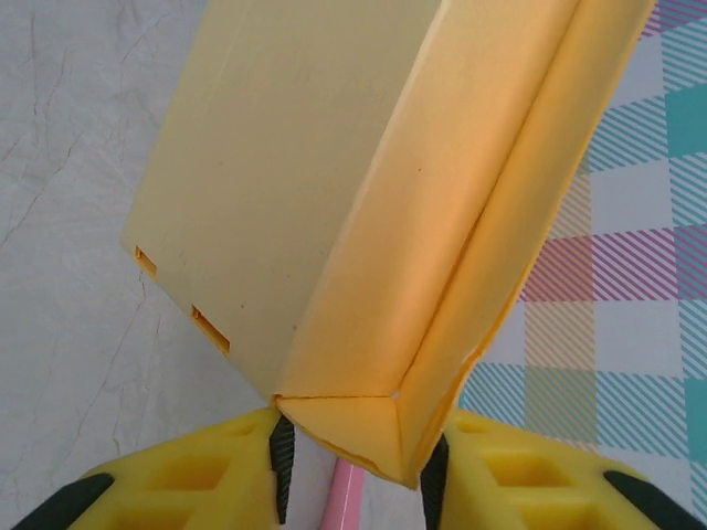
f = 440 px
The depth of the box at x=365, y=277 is 86 mm.
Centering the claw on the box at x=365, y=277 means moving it 2 mm right and 33 mm up.
